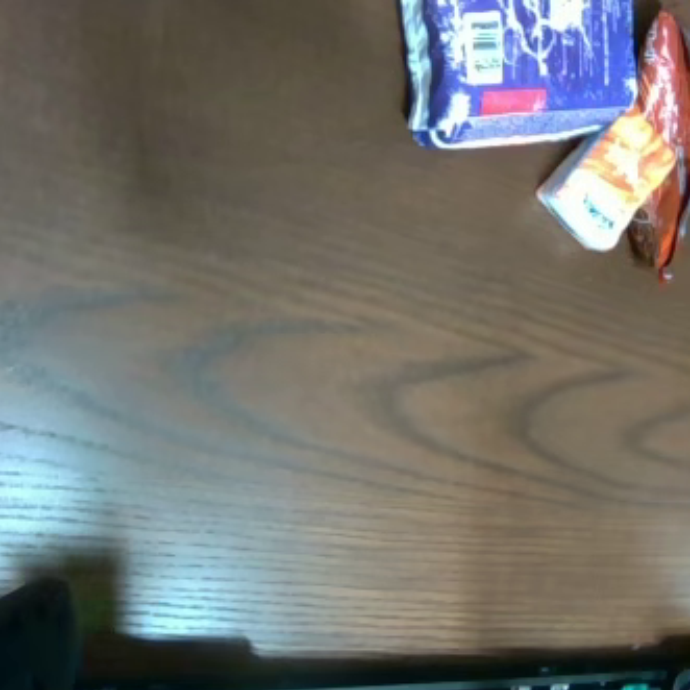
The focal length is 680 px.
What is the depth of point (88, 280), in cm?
32.8
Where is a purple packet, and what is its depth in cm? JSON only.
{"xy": [524, 63], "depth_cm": 34.7}
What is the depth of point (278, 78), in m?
0.35
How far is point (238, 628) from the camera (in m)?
0.38
